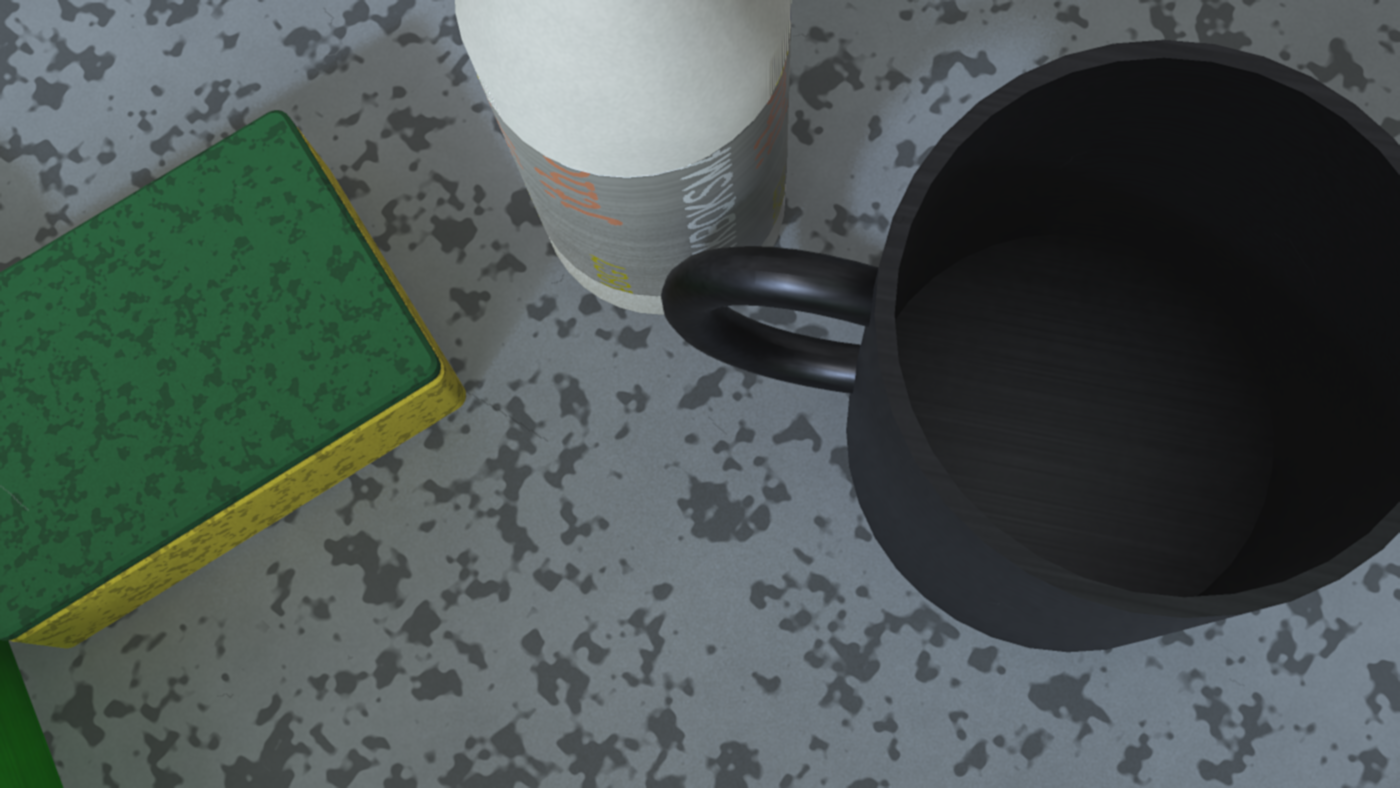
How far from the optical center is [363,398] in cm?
31.3

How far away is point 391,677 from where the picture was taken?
0.335m

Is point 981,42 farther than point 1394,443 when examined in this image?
Yes

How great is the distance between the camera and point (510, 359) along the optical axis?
1.142 ft

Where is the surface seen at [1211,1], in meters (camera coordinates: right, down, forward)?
(0.111, -0.086, 0.358)

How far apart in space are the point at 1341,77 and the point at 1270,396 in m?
0.074

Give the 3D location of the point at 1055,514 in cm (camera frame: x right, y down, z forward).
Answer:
(7.2, 2.4, 33.3)

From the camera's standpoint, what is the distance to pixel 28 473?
0.312m

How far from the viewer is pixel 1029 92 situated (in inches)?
10.08

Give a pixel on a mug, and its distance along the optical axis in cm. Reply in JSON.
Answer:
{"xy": [1110, 347], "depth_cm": 33.9}

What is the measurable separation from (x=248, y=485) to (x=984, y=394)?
148 millimetres

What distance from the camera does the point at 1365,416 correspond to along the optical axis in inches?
11.06

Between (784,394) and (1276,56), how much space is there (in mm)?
130

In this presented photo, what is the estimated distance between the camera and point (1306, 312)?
0.304 m

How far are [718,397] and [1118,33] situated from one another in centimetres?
11.8

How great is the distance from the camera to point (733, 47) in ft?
0.798

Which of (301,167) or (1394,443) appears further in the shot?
(301,167)

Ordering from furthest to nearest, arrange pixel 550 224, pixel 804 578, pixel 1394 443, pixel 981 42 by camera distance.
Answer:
pixel 981 42 > pixel 804 578 > pixel 550 224 > pixel 1394 443
